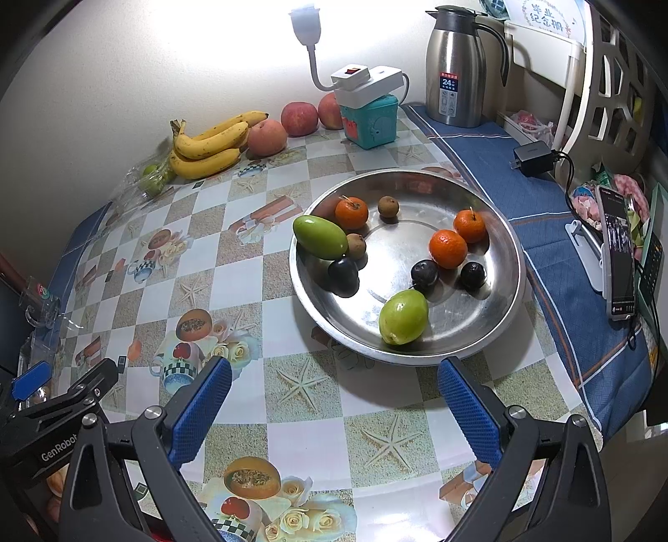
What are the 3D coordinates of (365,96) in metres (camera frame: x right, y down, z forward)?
(0.046, -0.271, 0.289)

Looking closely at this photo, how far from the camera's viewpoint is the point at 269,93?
16.49 inches

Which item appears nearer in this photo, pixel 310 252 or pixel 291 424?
pixel 291 424

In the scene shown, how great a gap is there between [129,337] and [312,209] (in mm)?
297

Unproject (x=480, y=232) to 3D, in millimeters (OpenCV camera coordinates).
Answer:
(156, -58, 235)

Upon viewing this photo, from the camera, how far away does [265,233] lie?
1.016ft

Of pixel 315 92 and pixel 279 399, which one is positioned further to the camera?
pixel 315 92

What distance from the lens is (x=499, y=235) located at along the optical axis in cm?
23.1

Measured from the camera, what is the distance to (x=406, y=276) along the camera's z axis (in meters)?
0.249

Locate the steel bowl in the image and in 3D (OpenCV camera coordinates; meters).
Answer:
(501, 304), at (0.154, 0.016, 0.197)

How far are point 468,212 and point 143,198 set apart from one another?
61.8 cm

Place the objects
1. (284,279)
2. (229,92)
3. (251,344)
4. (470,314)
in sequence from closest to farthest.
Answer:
(470,314), (251,344), (284,279), (229,92)

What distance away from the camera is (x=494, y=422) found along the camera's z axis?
6.0 centimetres

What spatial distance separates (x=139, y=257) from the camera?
34.0 centimetres

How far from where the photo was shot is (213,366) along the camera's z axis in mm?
95

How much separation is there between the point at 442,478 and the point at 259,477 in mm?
148

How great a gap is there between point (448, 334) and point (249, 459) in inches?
8.15

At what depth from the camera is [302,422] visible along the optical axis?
19.1 centimetres
